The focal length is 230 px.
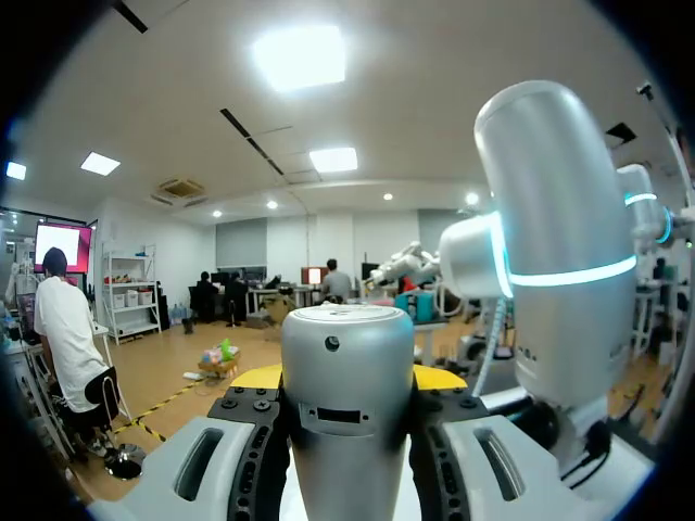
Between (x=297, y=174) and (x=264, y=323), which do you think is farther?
(x=264, y=323)

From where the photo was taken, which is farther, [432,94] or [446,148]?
[446,148]

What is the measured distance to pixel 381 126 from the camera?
2.189 m

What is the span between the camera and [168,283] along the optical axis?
369.7 centimetres

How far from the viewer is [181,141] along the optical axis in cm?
177.4

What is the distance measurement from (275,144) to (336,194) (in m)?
1.843

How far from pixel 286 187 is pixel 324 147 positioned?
1335 millimetres

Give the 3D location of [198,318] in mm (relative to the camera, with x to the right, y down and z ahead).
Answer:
(-3554, 1145, 4337)

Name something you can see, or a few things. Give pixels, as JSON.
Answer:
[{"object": "probe", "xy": [348, 403]}]

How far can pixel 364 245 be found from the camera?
4.739 meters

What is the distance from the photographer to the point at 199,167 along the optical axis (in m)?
2.475

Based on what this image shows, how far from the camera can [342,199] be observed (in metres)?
4.354

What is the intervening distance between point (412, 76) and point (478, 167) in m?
2.209

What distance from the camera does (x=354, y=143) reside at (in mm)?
2564

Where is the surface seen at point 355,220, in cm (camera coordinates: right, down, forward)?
(5.5, -100.4, 475.6)

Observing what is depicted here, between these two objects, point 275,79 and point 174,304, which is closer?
point 275,79

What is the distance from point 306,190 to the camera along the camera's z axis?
151.05 inches

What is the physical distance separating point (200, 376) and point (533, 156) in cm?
278.4
